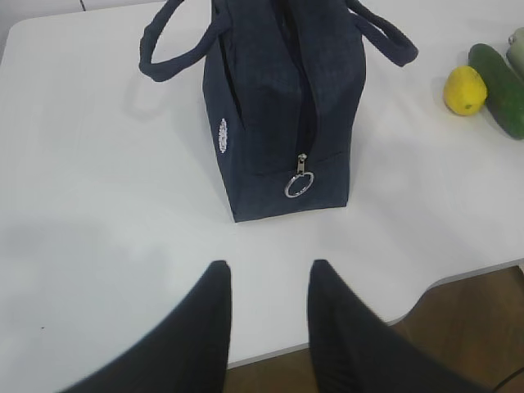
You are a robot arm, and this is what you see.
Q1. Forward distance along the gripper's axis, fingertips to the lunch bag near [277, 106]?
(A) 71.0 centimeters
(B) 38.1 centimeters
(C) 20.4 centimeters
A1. C

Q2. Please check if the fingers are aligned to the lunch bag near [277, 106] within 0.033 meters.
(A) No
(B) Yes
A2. B

